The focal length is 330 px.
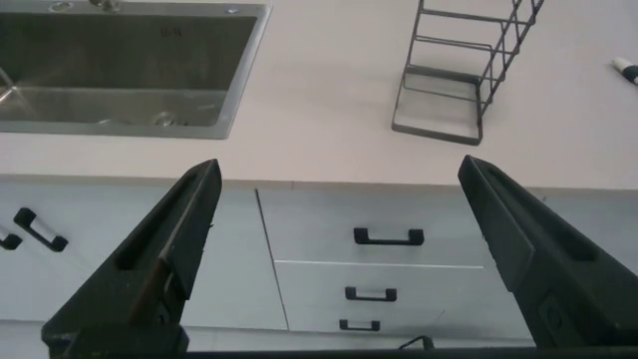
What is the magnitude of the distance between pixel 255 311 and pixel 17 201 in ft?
1.550

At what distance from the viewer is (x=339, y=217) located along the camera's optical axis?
1.350 ft

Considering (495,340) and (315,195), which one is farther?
(495,340)

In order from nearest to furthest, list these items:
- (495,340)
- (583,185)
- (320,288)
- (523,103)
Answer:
(583,185), (523,103), (320,288), (495,340)

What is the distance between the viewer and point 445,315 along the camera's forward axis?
2.406 ft

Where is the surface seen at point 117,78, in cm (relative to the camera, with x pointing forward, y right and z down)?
(71.5, -44.5, -23.2)

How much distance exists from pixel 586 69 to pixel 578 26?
0.576ft

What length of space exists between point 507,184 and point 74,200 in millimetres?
458

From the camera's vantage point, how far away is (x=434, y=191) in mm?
354

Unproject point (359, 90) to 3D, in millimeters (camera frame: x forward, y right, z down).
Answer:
(469, 61, -134)

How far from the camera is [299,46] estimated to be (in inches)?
22.02

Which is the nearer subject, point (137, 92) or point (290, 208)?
point (290, 208)

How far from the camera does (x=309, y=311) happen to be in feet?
2.325

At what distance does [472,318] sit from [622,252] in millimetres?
343

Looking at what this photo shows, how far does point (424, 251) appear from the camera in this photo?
48.7 centimetres

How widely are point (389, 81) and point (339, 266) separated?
11.85 inches

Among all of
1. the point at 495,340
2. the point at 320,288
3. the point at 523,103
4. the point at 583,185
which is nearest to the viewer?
the point at 583,185

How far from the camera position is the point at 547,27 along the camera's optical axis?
0.646 meters

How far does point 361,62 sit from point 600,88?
1.254ft

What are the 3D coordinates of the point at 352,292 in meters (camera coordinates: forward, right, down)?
(0.614, 0.067, 0.209)

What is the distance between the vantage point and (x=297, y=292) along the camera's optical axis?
62.0cm

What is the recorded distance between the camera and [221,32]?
64.3cm

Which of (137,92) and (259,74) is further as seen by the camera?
(137,92)
